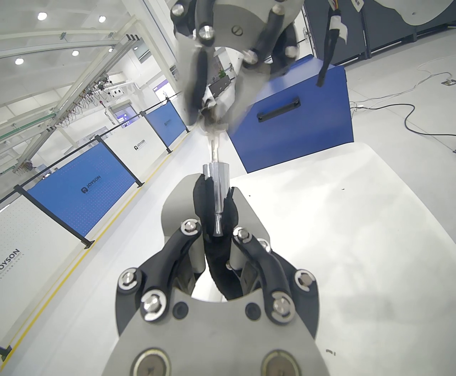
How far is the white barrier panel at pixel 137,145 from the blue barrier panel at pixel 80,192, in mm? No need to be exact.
1625

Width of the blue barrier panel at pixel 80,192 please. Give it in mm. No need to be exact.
924

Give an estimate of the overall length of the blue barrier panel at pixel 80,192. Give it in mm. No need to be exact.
1369

